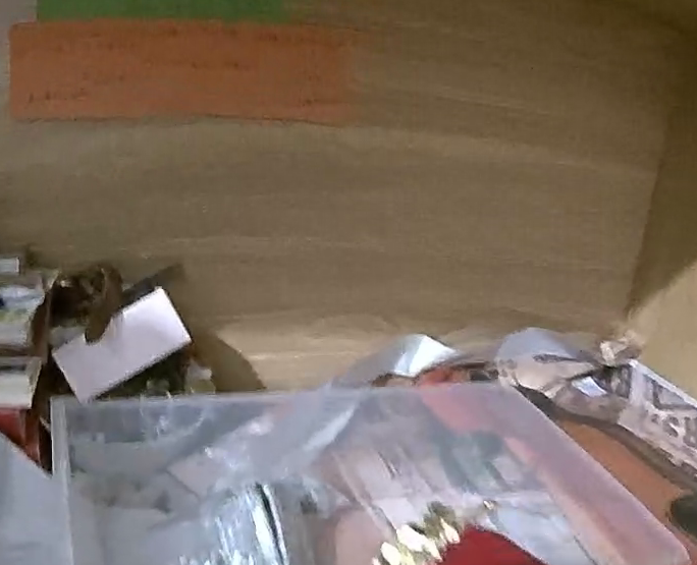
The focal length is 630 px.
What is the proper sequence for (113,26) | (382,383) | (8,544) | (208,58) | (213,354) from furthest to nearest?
(382,383) > (213,354) > (208,58) > (113,26) > (8,544)

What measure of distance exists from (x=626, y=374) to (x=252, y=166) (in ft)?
1.313

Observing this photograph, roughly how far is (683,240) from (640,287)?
0.228 ft

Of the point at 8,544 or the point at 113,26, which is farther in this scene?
the point at 113,26

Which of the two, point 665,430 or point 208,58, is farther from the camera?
point 665,430

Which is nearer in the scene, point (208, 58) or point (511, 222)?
point (208, 58)

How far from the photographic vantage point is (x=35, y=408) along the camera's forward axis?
286mm

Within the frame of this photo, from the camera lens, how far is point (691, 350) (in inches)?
19.60

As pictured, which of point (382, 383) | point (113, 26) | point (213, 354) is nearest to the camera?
point (113, 26)

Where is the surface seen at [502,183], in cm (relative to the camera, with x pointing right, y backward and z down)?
(11.9, -47.0, -7.8)

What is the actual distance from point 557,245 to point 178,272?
0.311 meters

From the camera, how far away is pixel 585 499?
293mm

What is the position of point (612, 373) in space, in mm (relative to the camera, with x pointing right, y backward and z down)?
(260, -569, 76)

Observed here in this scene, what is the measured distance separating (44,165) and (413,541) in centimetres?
29.5

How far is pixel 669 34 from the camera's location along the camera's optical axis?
47.4cm

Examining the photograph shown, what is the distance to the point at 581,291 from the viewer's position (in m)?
0.543

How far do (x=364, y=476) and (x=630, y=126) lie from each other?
1.229 ft

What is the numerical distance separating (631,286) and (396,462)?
32.5 cm

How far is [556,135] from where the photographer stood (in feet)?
1.552

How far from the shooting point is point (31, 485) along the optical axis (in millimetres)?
268

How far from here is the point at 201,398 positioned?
282 mm

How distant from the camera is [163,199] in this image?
376mm

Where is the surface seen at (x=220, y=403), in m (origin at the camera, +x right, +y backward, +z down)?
(-0.060, -0.285, 0.056)
